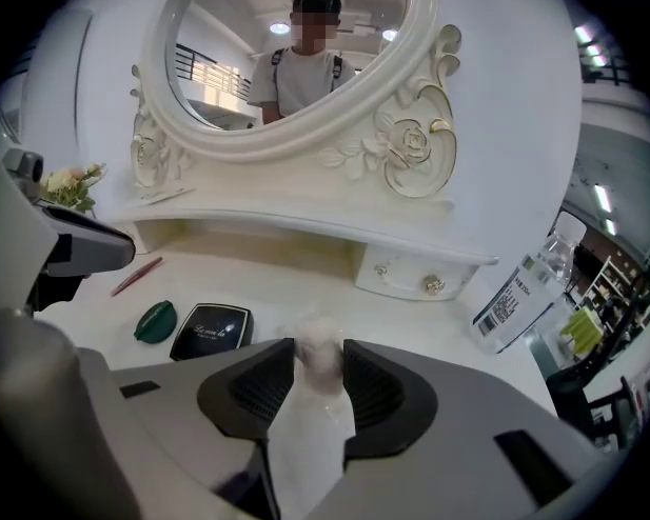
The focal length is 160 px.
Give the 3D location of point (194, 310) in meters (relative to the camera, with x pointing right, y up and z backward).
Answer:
(-0.132, -0.050, -0.130)

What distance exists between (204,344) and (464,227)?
16.54 inches

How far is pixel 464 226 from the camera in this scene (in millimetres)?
250

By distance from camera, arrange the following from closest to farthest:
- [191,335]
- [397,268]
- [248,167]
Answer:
[191,335] < [397,268] < [248,167]

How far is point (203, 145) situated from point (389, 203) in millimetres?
321

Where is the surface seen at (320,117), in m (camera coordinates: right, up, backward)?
(-0.005, 0.190, -0.171)

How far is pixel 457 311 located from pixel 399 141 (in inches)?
9.75

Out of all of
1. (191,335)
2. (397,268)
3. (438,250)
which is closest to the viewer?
(191,335)

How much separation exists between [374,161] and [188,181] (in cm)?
34.4

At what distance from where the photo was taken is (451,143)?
172 mm

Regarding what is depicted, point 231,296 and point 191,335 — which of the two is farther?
point 231,296

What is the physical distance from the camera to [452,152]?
179 mm

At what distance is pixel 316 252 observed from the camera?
0.268 meters

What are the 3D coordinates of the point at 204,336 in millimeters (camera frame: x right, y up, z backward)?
(-104, -66, -111)

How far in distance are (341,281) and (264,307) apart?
0.344 ft

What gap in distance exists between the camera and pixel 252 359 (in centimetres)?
7.3

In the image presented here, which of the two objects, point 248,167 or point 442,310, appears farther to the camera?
point 248,167

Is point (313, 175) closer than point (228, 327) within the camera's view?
No

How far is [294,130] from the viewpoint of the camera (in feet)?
0.597

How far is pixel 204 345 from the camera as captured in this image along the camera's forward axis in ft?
0.343

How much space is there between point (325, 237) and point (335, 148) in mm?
146

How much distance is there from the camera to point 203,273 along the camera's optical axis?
0.199 m

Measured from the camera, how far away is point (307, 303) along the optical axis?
18.1cm
